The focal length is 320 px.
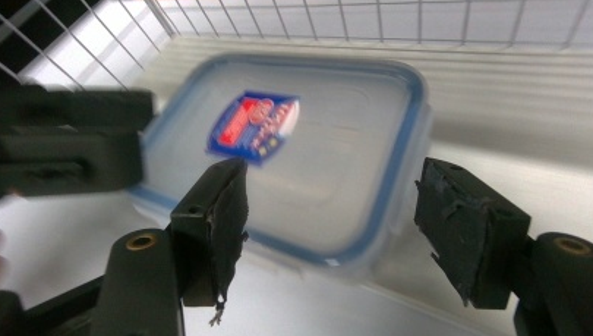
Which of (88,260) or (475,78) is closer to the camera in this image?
(475,78)

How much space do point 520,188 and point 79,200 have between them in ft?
0.963

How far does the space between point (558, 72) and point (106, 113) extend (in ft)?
0.773

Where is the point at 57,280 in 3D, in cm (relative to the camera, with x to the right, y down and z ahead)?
(-16.0, 7.6, 21.4)

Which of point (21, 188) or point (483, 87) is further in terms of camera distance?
point (483, 87)

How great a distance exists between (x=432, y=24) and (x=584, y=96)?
0.102 m

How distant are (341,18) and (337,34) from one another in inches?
0.87

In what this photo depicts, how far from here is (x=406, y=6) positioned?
9.30 inches

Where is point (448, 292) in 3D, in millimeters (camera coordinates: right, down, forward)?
(62, 50, 127)

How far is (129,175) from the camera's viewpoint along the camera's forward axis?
0.398 feet

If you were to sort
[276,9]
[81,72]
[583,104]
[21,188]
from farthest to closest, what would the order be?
[81,72]
[276,9]
[583,104]
[21,188]

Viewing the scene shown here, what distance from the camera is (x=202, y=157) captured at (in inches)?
4.95

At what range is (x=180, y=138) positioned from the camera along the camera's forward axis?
14.1 centimetres

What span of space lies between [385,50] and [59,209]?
0.276 m

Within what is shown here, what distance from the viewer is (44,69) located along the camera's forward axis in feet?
1.333

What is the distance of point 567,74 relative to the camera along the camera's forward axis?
0.161 m

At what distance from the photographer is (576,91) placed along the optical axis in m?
0.154

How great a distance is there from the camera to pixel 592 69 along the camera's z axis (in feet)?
0.519

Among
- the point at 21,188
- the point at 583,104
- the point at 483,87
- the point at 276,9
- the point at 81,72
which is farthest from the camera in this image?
the point at 81,72

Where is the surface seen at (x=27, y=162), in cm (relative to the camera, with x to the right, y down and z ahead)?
(-9.3, -0.2, 11.0)

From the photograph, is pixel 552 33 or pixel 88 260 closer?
pixel 552 33

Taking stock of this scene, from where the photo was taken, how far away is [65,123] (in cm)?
16.0

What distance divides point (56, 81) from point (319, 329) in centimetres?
41.6
